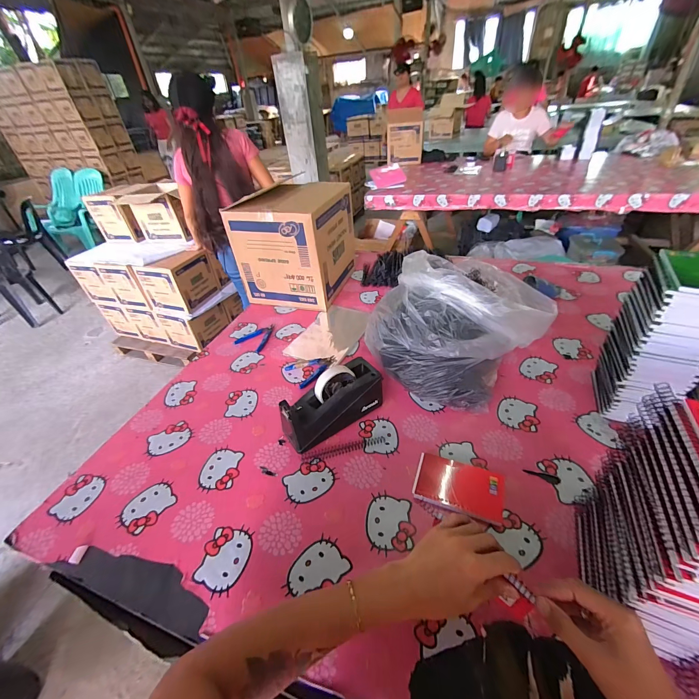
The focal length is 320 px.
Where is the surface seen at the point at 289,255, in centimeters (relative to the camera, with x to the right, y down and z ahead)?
(-17.1, -26.8, 89.7)

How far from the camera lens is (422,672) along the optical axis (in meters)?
0.37

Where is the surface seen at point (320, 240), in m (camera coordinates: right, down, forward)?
(-0.080, -0.300, 0.867)

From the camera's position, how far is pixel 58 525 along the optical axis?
53.5 centimetres

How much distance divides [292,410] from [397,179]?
6.793 feet

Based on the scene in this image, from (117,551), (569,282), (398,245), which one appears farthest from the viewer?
(398,245)

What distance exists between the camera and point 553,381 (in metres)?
0.69

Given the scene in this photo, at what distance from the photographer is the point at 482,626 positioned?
1.280 ft

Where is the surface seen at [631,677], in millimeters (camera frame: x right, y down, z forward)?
(247, 287, 276)

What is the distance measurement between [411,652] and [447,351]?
437 millimetres

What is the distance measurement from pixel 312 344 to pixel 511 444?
2.152 feet

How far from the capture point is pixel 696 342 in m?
0.46

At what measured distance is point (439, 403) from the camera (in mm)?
660

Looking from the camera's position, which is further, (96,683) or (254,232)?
(96,683)

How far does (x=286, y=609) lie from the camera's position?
0.34 m

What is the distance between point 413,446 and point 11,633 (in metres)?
1.73

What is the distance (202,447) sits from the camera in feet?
2.07

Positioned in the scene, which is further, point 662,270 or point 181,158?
point 181,158

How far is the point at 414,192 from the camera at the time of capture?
81.61 inches

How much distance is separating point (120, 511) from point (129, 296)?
207.4 centimetres

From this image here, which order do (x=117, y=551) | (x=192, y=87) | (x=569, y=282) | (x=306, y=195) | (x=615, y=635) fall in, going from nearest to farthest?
(x=615, y=635), (x=117, y=551), (x=306, y=195), (x=569, y=282), (x=192, y=87)

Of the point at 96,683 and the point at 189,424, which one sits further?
the point at 96,683

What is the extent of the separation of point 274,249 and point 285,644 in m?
0.84
